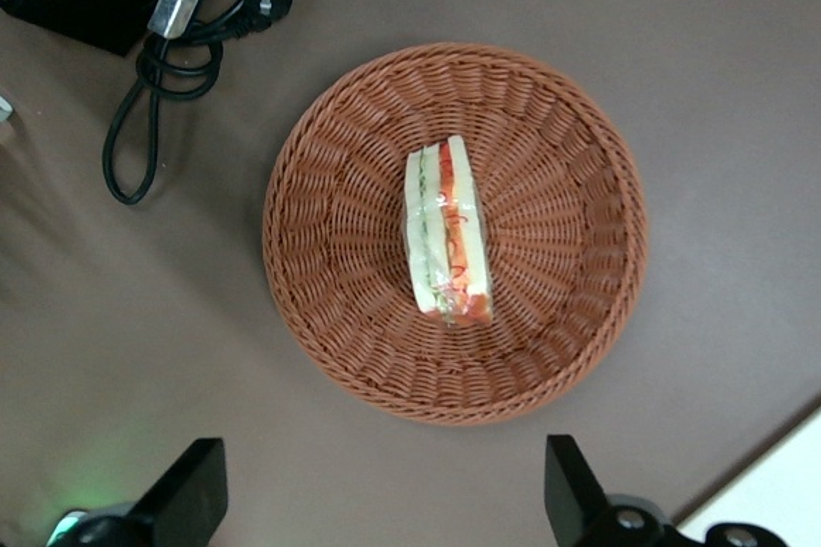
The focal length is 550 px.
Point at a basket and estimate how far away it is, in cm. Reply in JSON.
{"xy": [565, 157], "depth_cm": 44.1}
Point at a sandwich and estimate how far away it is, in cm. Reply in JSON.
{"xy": [448, 229], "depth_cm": 37.4}
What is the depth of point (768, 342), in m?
0.471
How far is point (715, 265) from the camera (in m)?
0.464
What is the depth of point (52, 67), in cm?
46.7
